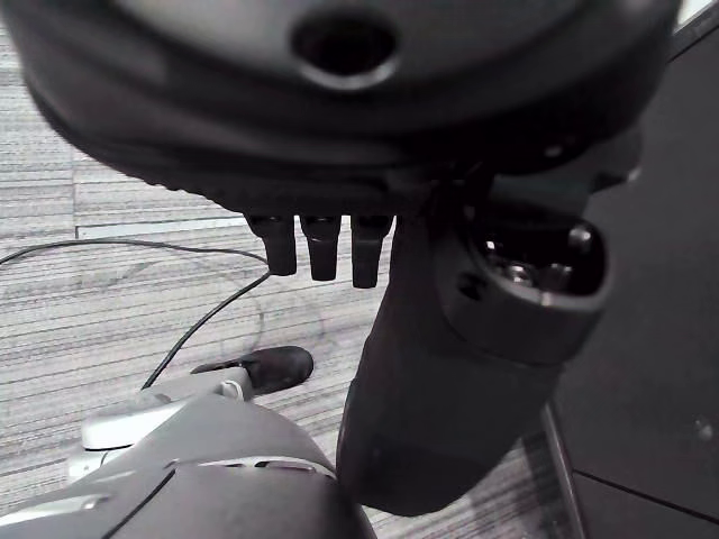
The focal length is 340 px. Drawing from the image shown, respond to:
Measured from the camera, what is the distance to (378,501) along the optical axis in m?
0.12

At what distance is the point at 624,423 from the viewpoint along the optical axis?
0.32m

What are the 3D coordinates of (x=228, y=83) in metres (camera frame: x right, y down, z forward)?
(-0.017, -0.025, 0.043)

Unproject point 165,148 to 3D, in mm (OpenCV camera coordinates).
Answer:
(-30, -20, 52)

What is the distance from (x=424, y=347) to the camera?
0.07 m

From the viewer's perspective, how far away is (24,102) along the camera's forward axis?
0.52 metres

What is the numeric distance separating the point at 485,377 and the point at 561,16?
0.178 feet

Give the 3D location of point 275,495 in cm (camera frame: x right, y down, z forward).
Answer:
(-2.7, 6.7, 10.4)

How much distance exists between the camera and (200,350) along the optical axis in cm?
52.7

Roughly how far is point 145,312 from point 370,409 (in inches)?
20.90

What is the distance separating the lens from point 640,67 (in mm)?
42

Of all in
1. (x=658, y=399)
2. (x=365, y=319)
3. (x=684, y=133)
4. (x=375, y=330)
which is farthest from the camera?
(x=365, y=319)

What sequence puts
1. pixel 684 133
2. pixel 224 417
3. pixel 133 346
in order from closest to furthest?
1. pixel 224 417
2. pixel 684 133
3. pixel 133 346

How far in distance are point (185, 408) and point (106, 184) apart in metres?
0.51

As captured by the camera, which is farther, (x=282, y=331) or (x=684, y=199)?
(x=282, y=331)

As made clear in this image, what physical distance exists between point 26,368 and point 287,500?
1.824 ft

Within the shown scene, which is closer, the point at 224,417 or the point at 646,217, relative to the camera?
the point at 224,417

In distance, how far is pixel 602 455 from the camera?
349 mm

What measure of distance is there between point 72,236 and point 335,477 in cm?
58.3

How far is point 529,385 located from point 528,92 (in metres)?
0.05

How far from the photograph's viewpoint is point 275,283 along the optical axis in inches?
23.19

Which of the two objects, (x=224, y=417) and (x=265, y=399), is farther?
(x=265, y=399)

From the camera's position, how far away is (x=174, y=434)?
149 millimetres
